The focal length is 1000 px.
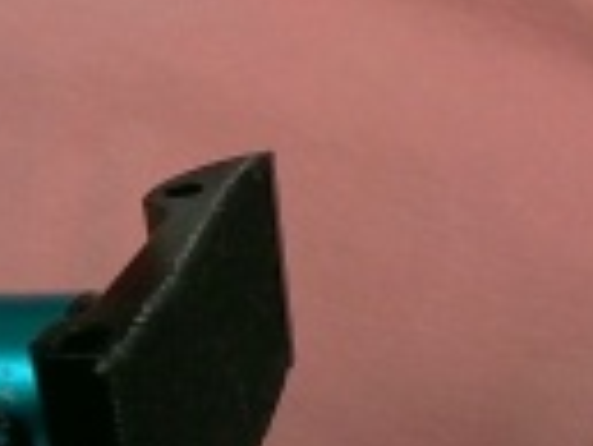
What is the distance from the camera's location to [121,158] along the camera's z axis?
0.168 meters

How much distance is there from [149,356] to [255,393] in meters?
0.022

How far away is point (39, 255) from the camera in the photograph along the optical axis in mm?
162

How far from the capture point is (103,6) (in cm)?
18.7

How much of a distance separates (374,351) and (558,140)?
43 mm

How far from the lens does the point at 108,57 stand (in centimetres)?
18.1

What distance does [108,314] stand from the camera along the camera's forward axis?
0.076 metres

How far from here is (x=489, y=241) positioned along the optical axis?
143 mm

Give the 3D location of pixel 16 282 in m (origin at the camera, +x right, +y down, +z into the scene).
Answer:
(-0.040, 0.009, 0.160)

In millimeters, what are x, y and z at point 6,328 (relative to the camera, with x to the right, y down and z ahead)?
(-21, 8, 82)

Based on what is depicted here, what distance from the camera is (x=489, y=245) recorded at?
14.3 cm

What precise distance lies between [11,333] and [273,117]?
3.50 inches

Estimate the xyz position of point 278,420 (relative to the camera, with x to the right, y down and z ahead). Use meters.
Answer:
(-0.002, 0.026, 0.137)

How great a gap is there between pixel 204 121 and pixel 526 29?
0.055 meters

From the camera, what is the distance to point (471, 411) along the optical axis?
0.428ft

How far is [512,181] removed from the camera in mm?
147
